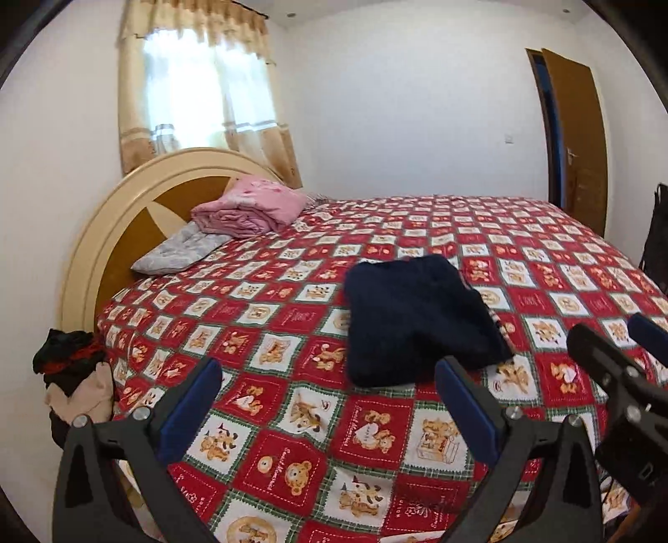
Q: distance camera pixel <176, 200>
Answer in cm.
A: 110.9 cm
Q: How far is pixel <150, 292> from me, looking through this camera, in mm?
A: 750 mm
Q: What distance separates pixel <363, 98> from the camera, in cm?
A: 188.0 cm
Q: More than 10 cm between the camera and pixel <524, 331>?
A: Yes
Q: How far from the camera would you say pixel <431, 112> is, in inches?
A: 69.7 in
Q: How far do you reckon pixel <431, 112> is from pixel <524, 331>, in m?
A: 2.266 m
